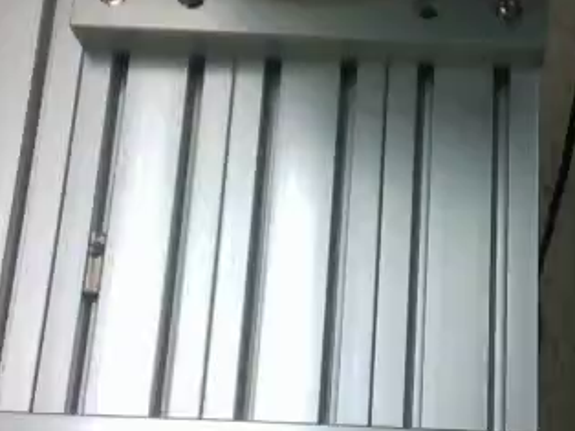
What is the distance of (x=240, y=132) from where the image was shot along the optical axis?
429mm

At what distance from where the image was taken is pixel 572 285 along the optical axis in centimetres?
119.4

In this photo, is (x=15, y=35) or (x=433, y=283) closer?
(x=433, y=283)

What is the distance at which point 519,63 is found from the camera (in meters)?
0.424

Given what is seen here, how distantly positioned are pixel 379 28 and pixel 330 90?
32mm

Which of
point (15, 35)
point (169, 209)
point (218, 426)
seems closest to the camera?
point (218, 426)

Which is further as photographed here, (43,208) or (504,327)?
(43,208)

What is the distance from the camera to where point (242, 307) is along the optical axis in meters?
0.410

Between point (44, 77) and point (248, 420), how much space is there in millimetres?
158

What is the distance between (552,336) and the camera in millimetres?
1179

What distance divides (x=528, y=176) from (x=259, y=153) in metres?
0.102

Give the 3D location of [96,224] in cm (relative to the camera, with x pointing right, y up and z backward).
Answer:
(-7.1, -0.3, -42.6)

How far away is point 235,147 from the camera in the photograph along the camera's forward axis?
1.404ft

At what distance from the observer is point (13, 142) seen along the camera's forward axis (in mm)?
438

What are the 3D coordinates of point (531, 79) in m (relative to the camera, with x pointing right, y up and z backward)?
(0.094, 0.053, -0.427)

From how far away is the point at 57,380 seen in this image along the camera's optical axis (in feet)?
1.341

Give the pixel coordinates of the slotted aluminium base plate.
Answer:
(268, 233)

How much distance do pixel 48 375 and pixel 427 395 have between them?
135 mm
